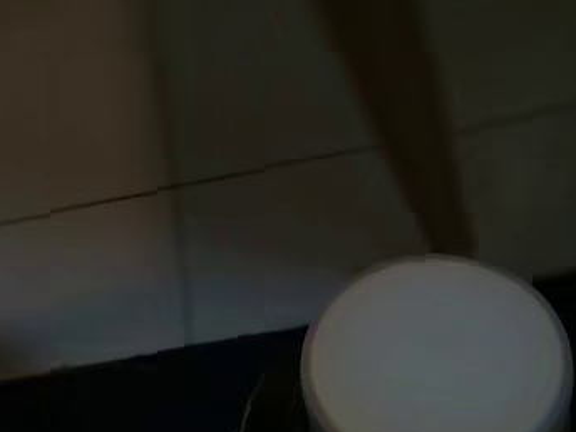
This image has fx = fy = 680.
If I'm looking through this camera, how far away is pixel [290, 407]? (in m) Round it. Approx. 0.08 m
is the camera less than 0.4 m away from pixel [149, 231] No
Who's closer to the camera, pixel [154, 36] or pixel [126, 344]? Pixel [126, 344]
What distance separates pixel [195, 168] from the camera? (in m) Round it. Approx. 0.77 m
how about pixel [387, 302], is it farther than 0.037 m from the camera Yes
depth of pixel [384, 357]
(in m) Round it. Approx. 0.08 m
